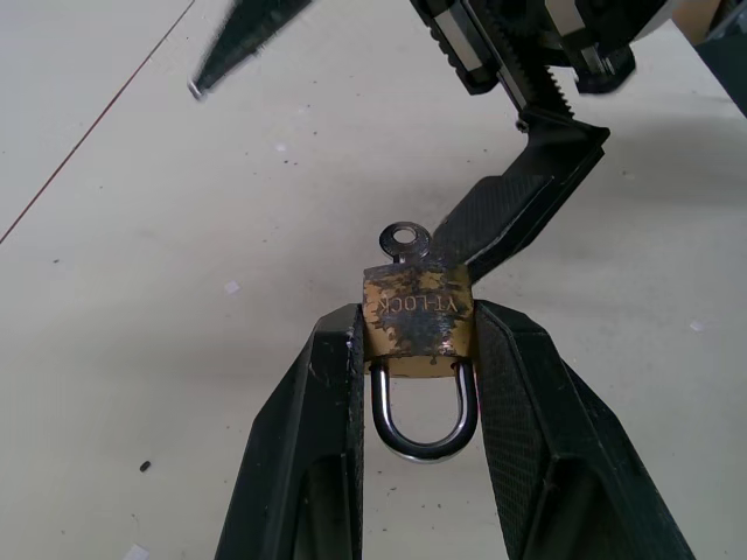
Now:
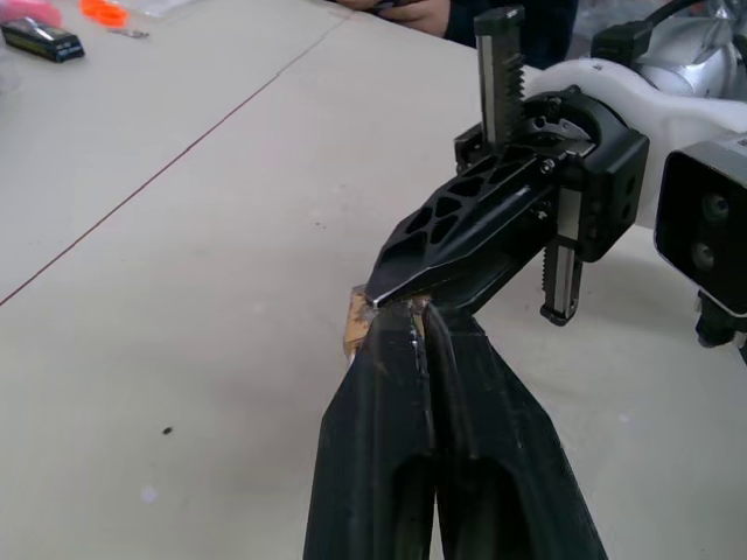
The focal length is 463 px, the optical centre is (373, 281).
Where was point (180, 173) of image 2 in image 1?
[105, 137]
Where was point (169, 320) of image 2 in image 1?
[124, 325]
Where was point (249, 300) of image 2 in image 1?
[217, 278]
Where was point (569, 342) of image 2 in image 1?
[612, 244]
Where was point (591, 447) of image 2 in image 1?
[664, 370]
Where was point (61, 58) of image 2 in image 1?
out of view
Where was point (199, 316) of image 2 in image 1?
[159, 312]
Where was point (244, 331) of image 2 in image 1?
[217, 319]
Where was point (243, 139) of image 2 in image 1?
[175, 78]
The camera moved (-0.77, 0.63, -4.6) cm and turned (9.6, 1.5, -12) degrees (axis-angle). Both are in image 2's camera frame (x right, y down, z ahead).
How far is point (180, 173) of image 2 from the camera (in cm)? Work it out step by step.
In image 1: (105, 137)
Lens distortion: small
Corrected for the turn = (105, 137) rotated by (-9.6, -1.5, 12) degrees = (128, 165)
Shift in x = 128 - 180 = -52 px
Pixels from centre = 128 - 373 = -245 px
Depth = (focal length * move right - pixels from centre * move ahead) / shift = (463 * (-0.77) - (-245) * (-4.6)) / (-52) = (-356.51 - 1127) / (-52) = -1483.51 / (-52) = 28.5 cm
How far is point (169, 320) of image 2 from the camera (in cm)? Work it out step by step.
In image 1: (124, 325)
Lens distortion: small
Corrected for the turn = (124, 325) rotated by (-9.6, -1.5, 12) degrees = (91, 349)
Shift in x = 91 - 169 = -78 px
Pixels from centre = 91 - 373 = -282 px
Depth = (focal length * move right - pixels from centre * move ahead) / shift = (463 * (-0.77) - (-282) * (-4.6)) / (-78) = (-356.51 - 1297.2) / (-78) = -1653.71 / (-78) = 21.2 cm
